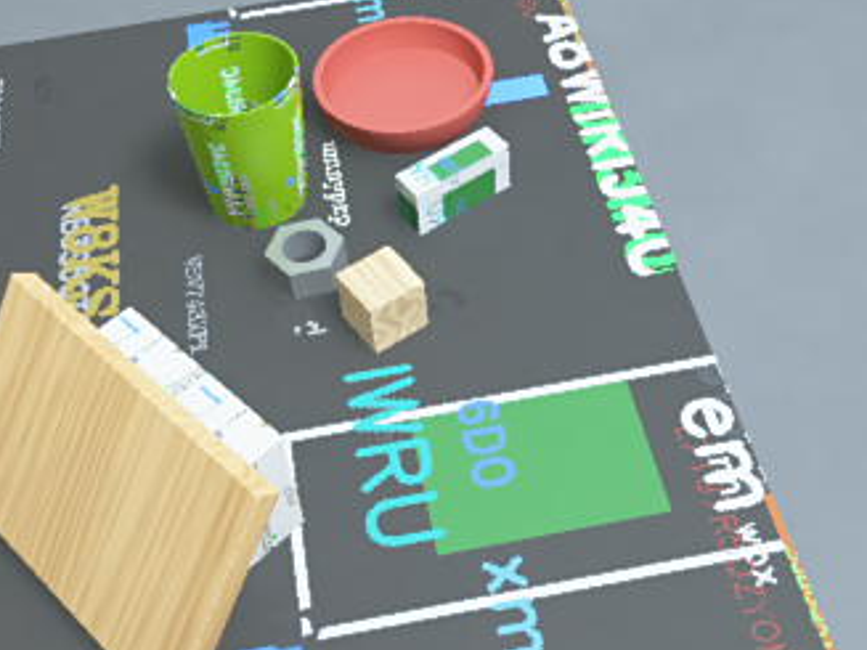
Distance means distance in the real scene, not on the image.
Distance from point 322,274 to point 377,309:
46 millimeters
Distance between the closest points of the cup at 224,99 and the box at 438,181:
47 millimeters
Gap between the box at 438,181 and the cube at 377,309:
34 millimeters
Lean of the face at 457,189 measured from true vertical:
1°
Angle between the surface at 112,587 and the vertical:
38°
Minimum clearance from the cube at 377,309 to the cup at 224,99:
67 millimeters
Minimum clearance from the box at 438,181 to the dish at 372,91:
22 millimeters
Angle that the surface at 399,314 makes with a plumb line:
1°
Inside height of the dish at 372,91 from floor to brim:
15 millimeters
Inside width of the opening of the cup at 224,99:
58 millimeters
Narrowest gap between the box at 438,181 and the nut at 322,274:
37 millimeters
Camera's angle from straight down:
40°
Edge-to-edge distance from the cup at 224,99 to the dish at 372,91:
24 millimeters
